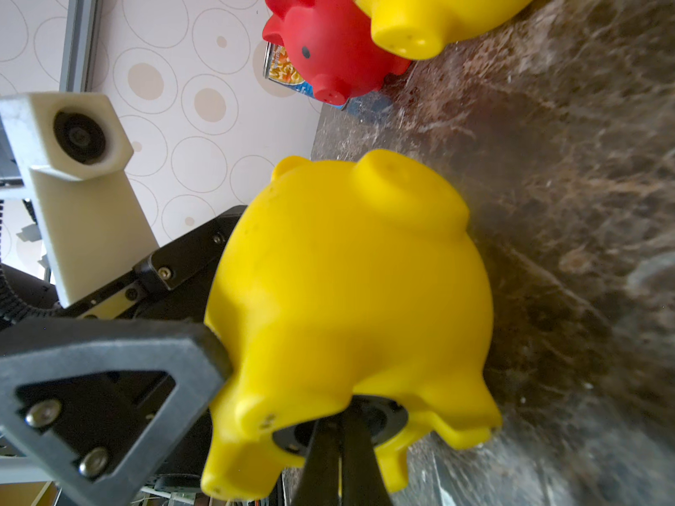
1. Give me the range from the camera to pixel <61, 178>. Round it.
Its depth is about 12 cm.
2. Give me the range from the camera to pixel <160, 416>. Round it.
Its depth is about 8 cm.
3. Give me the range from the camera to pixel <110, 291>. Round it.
Its depth is about 14 cm.
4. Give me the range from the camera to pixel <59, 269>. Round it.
Its depth is about 13 cm.
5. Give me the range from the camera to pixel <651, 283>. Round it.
Its depth is about 7 cm.
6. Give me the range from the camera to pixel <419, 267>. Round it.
Its depth is about 8 cm.
